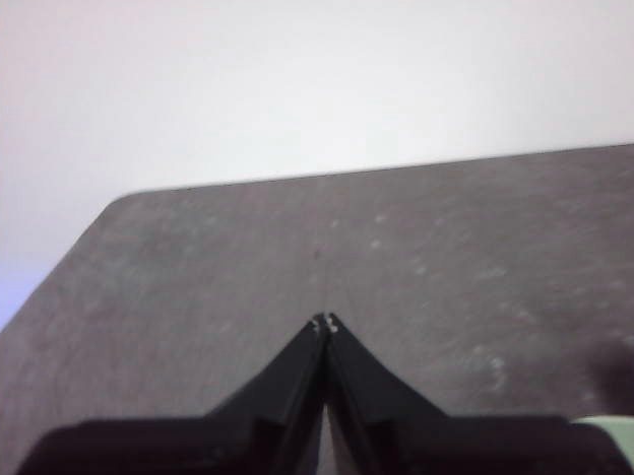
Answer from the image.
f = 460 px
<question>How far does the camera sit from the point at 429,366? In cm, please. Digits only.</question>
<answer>40.1</answer>
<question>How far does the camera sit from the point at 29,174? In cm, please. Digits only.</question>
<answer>79.8</answer>
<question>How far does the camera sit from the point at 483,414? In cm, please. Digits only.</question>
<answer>35.3</answer>
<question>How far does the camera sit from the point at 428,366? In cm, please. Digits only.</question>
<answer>40.1</answer>
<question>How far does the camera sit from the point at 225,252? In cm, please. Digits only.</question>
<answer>61.0</answer>
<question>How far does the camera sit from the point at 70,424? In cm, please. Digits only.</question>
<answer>38.3</answer>
